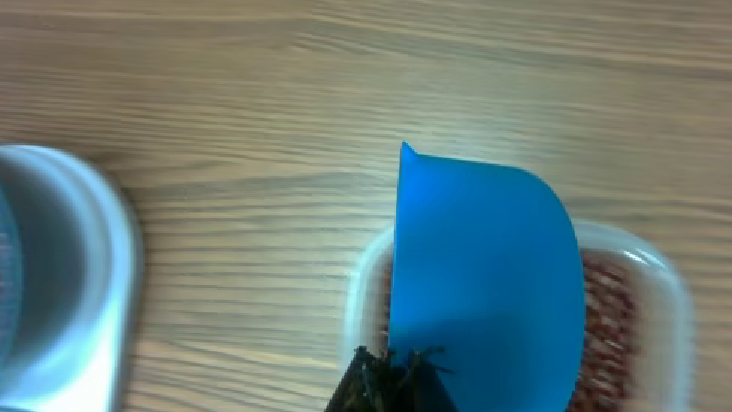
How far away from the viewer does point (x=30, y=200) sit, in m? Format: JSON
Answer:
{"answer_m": 0.257}
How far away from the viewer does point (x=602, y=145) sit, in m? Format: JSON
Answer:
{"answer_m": 0.291}
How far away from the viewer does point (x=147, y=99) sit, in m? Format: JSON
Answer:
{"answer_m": 0.341}
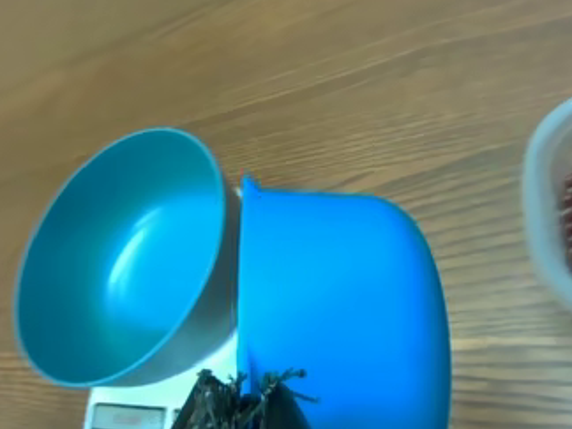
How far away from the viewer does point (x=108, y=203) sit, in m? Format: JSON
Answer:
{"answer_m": 0.412}
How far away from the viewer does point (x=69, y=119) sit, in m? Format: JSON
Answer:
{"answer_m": 0.645}
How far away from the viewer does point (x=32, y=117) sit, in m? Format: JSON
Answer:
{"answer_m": 0.692}
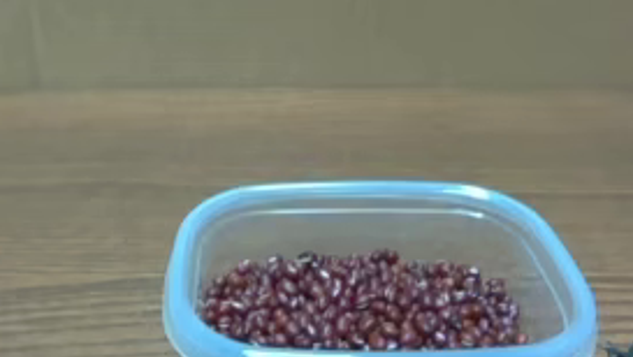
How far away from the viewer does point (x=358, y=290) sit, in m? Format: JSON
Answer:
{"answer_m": 0.327}
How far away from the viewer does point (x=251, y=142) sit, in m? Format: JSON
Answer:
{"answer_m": 0.542}
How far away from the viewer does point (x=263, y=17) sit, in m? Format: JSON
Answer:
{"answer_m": 0.602}
